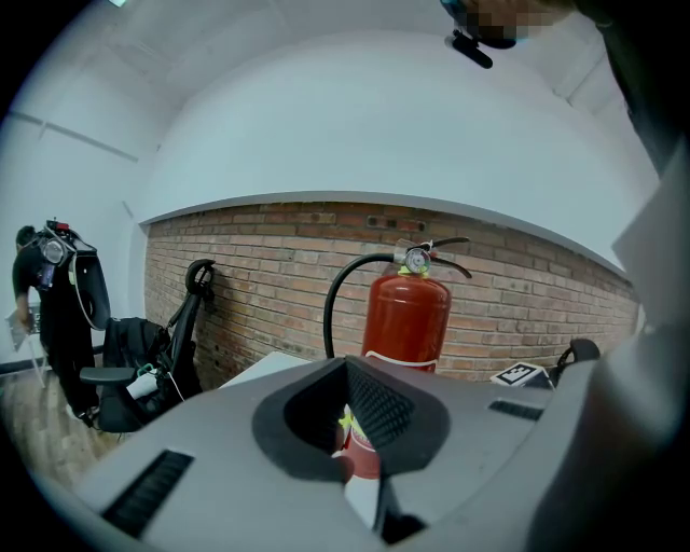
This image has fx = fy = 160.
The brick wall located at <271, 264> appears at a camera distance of 72.0 cm.
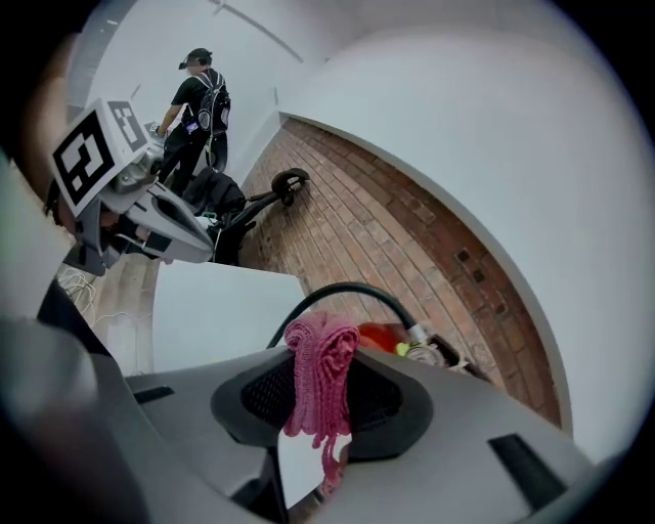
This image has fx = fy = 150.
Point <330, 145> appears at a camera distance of 84.8 cm.
